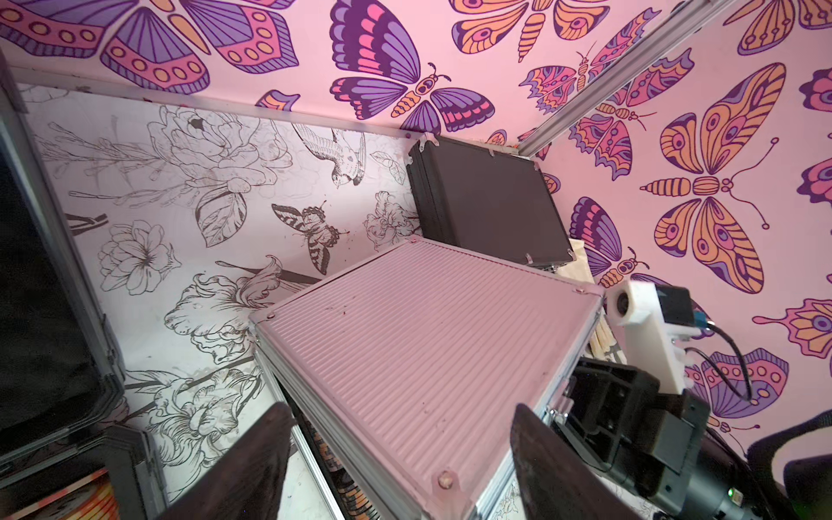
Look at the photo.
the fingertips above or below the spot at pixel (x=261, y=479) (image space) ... above
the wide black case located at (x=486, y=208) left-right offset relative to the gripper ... right: 0.128 m
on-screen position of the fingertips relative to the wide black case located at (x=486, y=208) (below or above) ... below
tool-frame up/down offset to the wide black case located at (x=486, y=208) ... down: 0.053 m
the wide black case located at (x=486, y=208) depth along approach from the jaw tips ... 0.363 m
